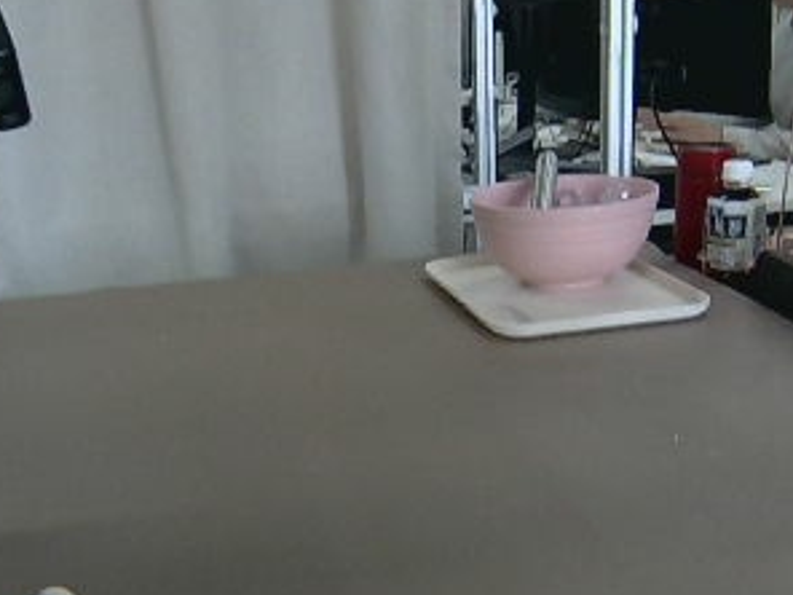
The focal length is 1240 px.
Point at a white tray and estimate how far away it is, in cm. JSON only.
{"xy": [638, 293], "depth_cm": 124.4}
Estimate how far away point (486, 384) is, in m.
1.039
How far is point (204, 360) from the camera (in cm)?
116.7
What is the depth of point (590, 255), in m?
1.253
